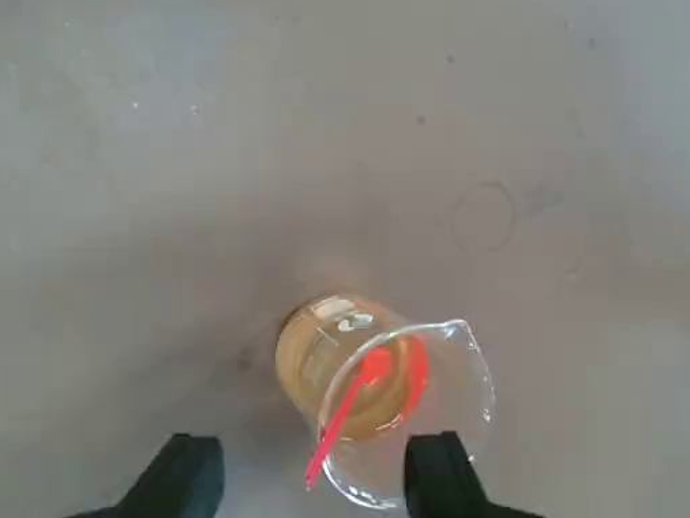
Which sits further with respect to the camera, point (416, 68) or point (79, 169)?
point (416, 68)

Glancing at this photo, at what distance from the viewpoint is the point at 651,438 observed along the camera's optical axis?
1.275 ft

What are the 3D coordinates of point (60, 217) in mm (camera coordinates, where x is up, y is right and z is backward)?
(19, -130, -242)

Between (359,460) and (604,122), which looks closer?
(359,460)

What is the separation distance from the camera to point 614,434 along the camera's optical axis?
14.76 inches

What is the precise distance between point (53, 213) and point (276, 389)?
0.140 m

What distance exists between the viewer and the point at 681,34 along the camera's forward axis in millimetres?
344

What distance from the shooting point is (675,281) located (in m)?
0.373

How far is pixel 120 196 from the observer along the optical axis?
0.249 m

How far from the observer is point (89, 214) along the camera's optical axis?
24.6 cm

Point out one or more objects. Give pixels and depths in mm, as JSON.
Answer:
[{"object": "cup", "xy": [381, 393], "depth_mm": 281}, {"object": "orange-amber solution", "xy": [344, 364], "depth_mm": 197}]

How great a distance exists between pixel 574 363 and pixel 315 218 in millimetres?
208

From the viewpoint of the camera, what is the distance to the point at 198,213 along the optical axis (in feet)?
0.858

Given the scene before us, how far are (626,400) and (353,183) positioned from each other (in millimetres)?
261

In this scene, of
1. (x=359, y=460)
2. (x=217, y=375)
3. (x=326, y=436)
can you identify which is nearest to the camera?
(x=326, y=436)

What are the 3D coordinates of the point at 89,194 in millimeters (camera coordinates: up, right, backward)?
(30, -118, -245)

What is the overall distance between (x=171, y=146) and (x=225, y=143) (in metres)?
0.026

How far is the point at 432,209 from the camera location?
303 millimetres
